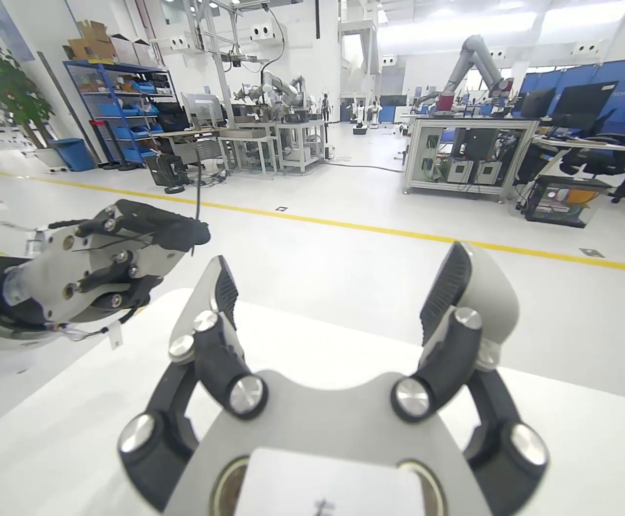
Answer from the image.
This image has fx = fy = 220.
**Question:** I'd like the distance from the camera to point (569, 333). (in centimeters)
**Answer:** roughly 122.0 centimeters

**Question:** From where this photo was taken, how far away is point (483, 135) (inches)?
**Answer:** roughly 115.3 inches

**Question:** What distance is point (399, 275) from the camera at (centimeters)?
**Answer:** roughly 164.5 centimeters

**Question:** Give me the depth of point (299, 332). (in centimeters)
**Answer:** roughly 47.1 centimeters

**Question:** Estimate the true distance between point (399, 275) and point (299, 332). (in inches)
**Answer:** roughly 51.7 inches

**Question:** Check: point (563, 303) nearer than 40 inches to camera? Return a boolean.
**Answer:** false

